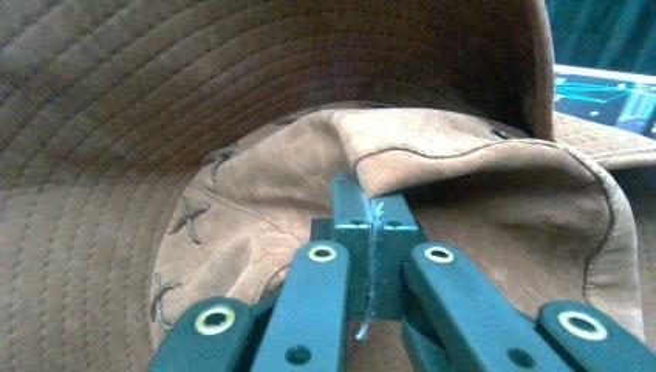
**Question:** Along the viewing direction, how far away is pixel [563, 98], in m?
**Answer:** 1.31 m.

